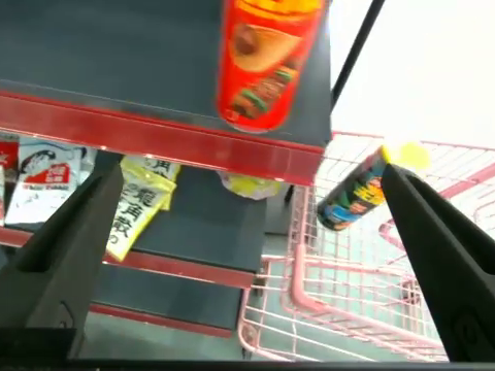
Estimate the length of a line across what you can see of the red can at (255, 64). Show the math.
Actual size ≈ 6.1 cm
Edge pixels: (219, 62), (303, 67)
Size in pixels = √((303 - 219)² + (67 - 62)²) = 84 px
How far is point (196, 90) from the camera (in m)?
0.31
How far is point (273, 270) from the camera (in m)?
1.16
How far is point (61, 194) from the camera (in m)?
0.68
